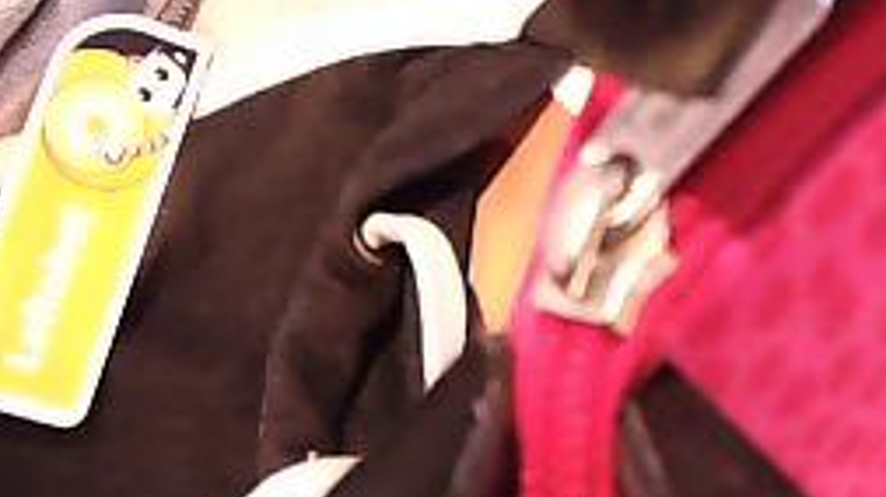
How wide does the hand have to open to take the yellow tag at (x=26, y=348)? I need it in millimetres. 36
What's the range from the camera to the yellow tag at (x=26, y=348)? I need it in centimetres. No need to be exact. 37
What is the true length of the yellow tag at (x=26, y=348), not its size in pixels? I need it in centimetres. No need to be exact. 10
